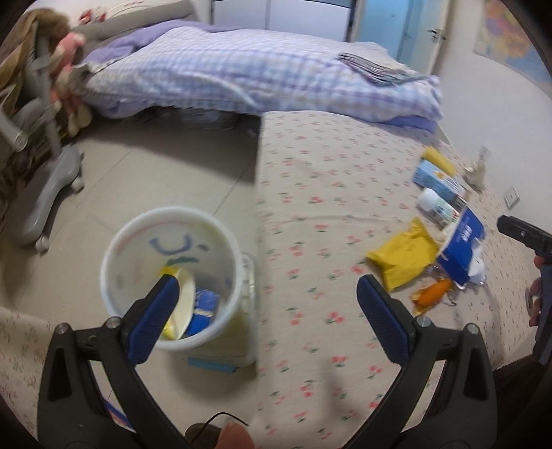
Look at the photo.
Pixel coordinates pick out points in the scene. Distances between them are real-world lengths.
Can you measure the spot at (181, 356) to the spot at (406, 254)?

392 mm.

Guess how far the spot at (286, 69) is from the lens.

472 mm.

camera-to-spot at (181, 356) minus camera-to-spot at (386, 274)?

95 mm.

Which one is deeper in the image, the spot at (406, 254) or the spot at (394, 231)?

The spot at (394, 231).

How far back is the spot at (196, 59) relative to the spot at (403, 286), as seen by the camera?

317 mm.

